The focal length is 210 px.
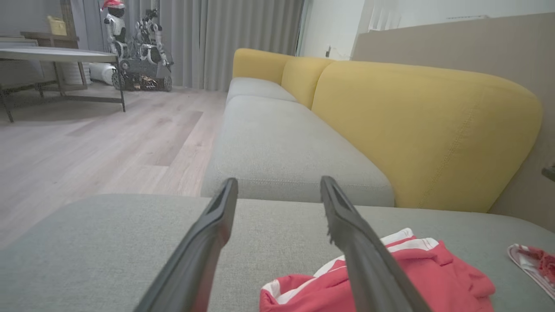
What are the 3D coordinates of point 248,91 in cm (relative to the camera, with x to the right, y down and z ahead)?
(-22.7, -57.7, 163.7)

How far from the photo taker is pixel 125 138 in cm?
137.8

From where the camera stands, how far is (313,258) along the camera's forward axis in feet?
0.935

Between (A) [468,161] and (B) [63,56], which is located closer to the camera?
(A) [468,161]

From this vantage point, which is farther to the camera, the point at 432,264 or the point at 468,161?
the point at 468,161

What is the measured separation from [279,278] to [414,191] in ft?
1.895

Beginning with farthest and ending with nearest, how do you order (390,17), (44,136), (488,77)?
1. (390,17)
2. (44,136)
3. (488,77)

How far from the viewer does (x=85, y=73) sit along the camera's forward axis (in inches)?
95.14

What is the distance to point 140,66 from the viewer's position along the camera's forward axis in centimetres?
263.5

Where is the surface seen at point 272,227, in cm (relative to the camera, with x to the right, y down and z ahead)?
(-0.8, 9.8, 33.4)

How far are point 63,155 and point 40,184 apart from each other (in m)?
0.294

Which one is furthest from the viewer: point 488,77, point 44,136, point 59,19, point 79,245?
point 59,19

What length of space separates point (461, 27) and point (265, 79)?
83.04 inches

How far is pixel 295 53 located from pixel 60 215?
3.623 m

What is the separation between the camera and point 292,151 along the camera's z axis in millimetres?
650

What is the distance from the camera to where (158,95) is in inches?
100.24

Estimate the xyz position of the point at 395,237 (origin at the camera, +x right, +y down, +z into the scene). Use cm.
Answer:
(18.5, 11.3, 32.9)

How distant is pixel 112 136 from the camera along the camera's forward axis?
135.9cm

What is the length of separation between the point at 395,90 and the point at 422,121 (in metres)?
0.186

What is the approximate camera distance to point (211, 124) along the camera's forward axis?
1.887 meters

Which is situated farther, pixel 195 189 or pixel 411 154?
pixel 195 189

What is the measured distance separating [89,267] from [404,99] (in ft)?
2.791

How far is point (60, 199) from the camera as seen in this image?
80.3cm
